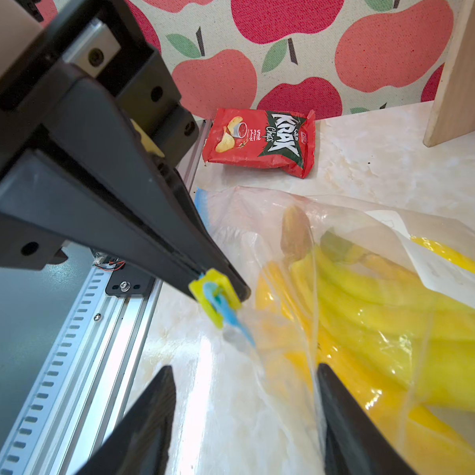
**What's the horizontal offset of the packet @ (256, 139) from the tool tip in this view, in centimetres? A rough figure will do.**
2 centimetres right

**In this wrist-cam shot, should you move up or down to point straight at the packet @ (256, 139)?**
up

